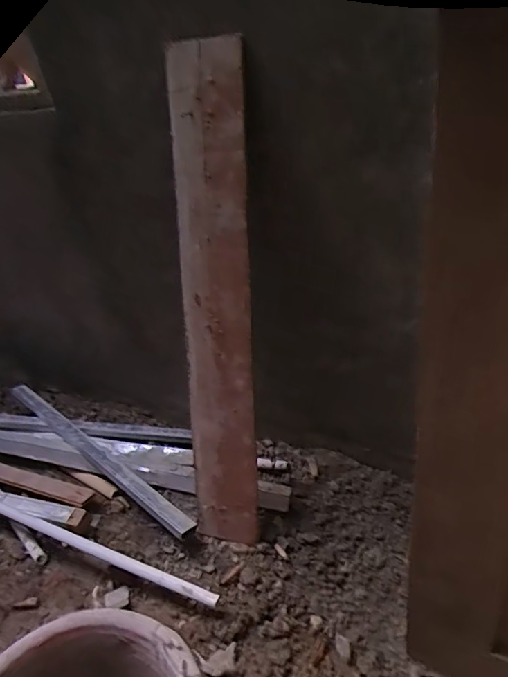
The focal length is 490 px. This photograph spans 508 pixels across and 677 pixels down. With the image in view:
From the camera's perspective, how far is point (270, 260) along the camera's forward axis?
681 millimetres

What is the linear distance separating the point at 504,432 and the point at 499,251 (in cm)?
15.3

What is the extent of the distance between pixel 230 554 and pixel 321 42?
0.657 meters

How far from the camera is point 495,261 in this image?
314mm

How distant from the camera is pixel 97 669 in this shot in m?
0.549

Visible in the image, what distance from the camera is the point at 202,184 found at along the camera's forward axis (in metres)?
0.605

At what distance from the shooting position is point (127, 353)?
1067mm

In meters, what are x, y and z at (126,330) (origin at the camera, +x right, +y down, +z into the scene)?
(-0.266, -0.017, 1.028)

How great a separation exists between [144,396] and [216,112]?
0.733 m

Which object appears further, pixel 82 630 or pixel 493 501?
pixel 82 630

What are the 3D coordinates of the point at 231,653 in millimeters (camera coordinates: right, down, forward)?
(-28, 388, 609)

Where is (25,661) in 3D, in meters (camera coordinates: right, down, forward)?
(-0.239, 0.337, 0.517)

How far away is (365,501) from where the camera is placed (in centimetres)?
79.2

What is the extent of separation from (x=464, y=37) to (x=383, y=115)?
30.7 cm

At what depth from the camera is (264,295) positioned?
71.1 cm

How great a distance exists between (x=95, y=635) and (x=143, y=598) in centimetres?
15.7

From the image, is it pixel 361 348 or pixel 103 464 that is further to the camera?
pixel 103 464

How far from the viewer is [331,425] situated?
32.93 inches

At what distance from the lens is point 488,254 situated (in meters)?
0.313

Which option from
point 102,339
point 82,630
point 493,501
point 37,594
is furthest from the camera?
point 102,339

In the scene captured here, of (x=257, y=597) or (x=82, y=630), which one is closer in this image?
(x=82, y=630)

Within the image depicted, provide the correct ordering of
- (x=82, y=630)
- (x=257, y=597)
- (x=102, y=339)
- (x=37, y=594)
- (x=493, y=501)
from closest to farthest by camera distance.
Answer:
(x=493, y=501), (x=82, y=630), (x=257, y=597), (x=37, y=594), (x=102, y=339)

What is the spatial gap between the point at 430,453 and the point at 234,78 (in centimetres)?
45.0
